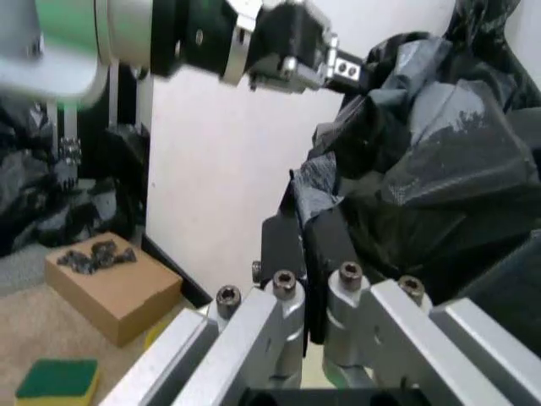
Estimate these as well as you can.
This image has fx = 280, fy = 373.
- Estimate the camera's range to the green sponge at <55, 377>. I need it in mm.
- 492 millimeters
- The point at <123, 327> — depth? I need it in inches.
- 23.9 inches
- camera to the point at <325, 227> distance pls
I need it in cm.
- 11.2 centimeters
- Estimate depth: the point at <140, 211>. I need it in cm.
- 96.1 centimeters
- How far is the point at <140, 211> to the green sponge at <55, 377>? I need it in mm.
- 520 millimeters
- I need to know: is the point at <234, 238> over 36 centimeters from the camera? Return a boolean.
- true
